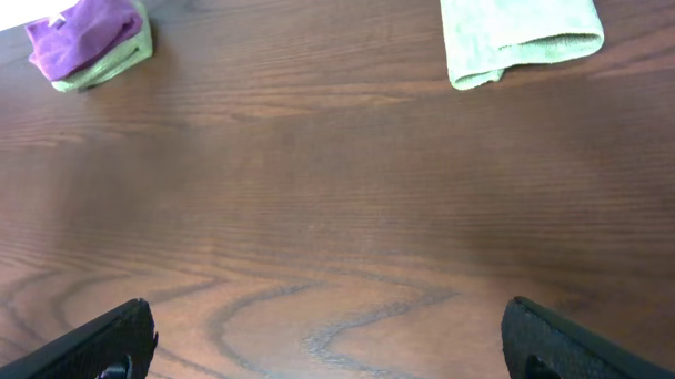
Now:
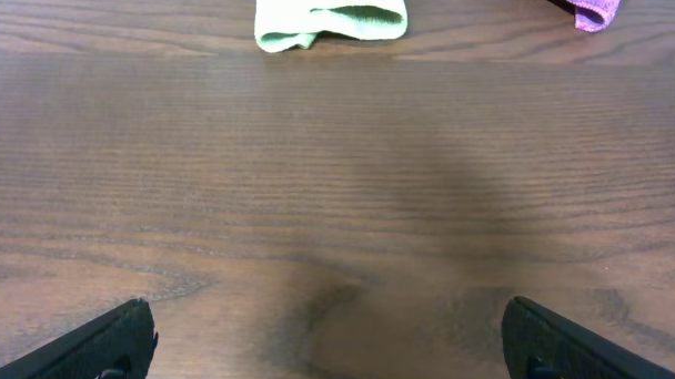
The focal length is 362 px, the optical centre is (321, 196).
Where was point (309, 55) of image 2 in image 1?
[500, 87]
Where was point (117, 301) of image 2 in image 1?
[385, 305]
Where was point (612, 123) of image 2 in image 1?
out of view
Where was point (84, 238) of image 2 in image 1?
[352, 260]
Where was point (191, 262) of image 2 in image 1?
[433, 277]
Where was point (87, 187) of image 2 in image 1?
[343, 221]
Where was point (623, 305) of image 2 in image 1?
out of view
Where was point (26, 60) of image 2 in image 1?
[275, 124]
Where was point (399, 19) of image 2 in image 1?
[593, 36]
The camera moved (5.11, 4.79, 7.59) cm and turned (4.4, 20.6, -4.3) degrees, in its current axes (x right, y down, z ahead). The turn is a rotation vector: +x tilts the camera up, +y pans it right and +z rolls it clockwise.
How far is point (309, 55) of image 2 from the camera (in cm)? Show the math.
Match in image 1: (500, 87)
Lens distortion: small
Without the rotation = (500, 87) rotated by (-4.4, -20.6, 4.3) degrees = (361, 134)
Disparity in y = 134 - 55 = 79 px
Pixels from centre = 134 - 196 = -62 px
Depth = (focal length × move down - pixels from centre × move ahead) / disparity = (362 × 4.79 - (-62) × 7.59) / 79 = (1733.98 - (-470.58)) / 79 = 2204.56 / 79 = 27.9 cm
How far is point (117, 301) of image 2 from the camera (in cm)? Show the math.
Match in image 1: (385, 305)
Lens distortion: small
Without the rotation = (385, 305) rotated by (-4.4, -20.6, 4.3) degrees = (244, 337)
Disparity in x = 244 - 117 = 127 px
Pixels from centre = 244 - 321 = -77 px
Depth = (focal length × move right - pixels from centre × move ahead) / disparity = (362 × 5.11 - (-77) × 7.59) / 127 = (1849.82 - (-584.43)) / 127 = 2434.25 / 127 = 19.2 cm
